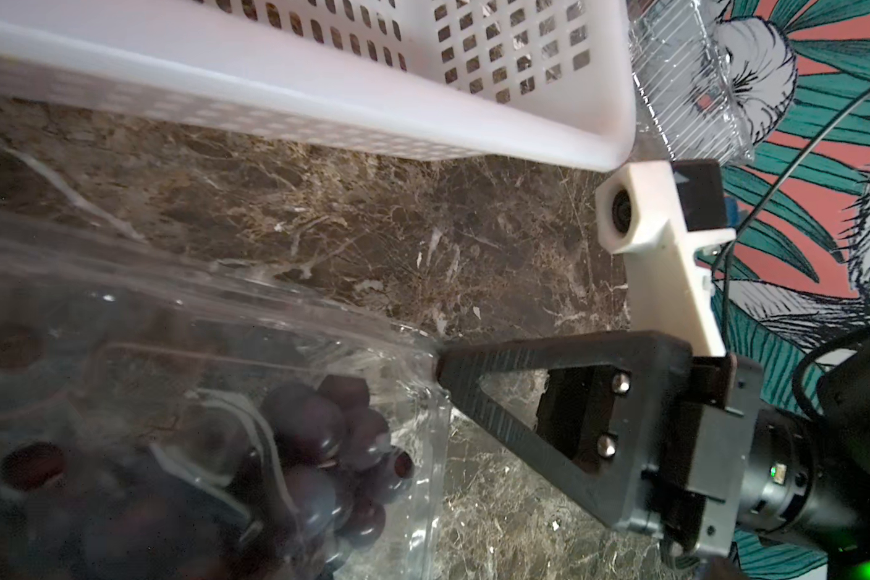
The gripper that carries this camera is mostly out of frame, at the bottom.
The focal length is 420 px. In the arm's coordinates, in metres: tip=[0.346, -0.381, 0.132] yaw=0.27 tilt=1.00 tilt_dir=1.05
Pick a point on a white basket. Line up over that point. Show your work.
White basket: at (203, 62)
Where the gripper would land: (287, 508)
Gap right in the image ≈ -0.063 m
Gap up in the image ≈ 0.088 m
Image right, in the arm's axes = (cos(yaw), sin(yaw)) = (cos(0.27), sin(0.27)) = (0.964, 0.267)
Image up, in the arm's axes = (-sin(yaw), cos(yaw)) = (-0.267, 0.964)
Move = gap right × image right + gap up × image up = -0.063 × (0.964, 0.267) + 0.088 × (-0.267, 0.964) = (-0.084, 0.068) m
Target = tip + move = (0.346, -0.381) + (-0.084, 0.068) = (0.262, -0.313) m
Distance to move = √((-0.084)² + 0.068²) = 0.108 m
Lined up already (within 0.02 m)? 0.108 ≥ 0.02, so no
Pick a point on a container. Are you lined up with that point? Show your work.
Container: at (125, 337)
Where the gripper would land: (287, 508)
Gap right in the image ≈ -0.057 m
Gap up in the image ≈ 0.059 m
Image right, in the arm's axes = (cos(yaw), sin(yaw)) = (cos(0.27), sin(0.27)) = (0.964, 0.267)
Image up, in the arm's axes = (-sin(yaw), cos(yaw)) = (-0.267, 0.964)
Move = gap right × image right + gap up × image up = -0.057 × (0.964, 0.267) + 0.059 × (-0.267, 0.964) = (-0.071, 0.042) m
Target = tip + move = (0.346, -0.381) + (-0.071, 0.042) = (0.275, -0.339) m
Distance to move = √((-0.071)² + 0.042²) = 0.082 m
Lined up (within 0.02 m)? 0.082 ≥ 0.02, so no
